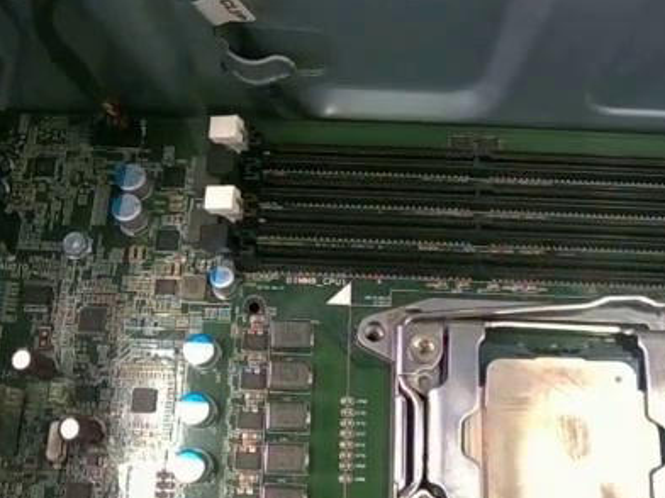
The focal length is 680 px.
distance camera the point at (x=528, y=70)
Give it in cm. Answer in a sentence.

From where the picture was taken, the point at (x=528, y=70) is about 17.7 cm away.

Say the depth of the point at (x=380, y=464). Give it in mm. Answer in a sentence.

The distance between the lens and the point at (x=380, y=464) is 165 mm.

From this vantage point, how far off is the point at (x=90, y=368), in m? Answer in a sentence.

The point at (x=90, y=368) appears at a camera distance of 0.173 m.

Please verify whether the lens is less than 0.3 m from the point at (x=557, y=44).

Yes

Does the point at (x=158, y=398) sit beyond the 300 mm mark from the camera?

No

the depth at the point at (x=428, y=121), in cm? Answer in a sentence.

The camera is separated from the point at (x=428, y=121) by 19.9 cm.

